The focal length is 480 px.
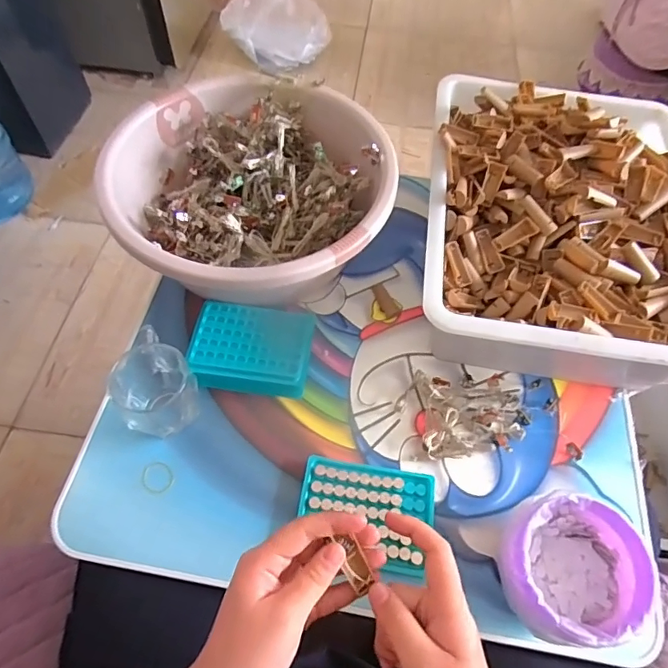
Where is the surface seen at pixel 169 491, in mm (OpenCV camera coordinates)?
(-176, 168, 510)

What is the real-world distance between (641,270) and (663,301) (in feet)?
0.13

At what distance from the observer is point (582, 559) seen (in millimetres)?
435

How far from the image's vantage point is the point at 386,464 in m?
0.51

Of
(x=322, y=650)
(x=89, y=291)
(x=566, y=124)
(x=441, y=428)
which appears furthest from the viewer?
(x=89, y=291)

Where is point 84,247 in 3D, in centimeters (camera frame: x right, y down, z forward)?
(-66.7, -23.0, 127.5)

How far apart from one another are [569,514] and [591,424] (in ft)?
0.48

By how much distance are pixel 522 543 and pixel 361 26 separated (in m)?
2.08

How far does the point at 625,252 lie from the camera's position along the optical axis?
52.1 centimetres

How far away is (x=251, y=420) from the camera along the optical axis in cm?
51.6

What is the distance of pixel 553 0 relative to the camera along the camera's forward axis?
80.54 inches

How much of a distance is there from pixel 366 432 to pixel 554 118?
0.45m

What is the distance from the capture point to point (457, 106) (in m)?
0.66

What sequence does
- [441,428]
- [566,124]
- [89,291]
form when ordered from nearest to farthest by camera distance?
[441,428] → [566,124] → [89,291]

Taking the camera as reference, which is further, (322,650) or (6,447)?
(6,447)

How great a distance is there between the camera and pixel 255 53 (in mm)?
1711

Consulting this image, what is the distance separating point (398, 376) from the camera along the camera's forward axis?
0.56 meters

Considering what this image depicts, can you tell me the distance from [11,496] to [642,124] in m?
1.29

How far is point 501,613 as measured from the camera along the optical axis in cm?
43.4

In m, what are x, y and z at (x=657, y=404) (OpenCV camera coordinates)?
(0.622, 0.136, 0.919)

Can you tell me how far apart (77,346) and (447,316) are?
99.6 cm

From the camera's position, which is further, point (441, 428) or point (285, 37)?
point (285, 37)
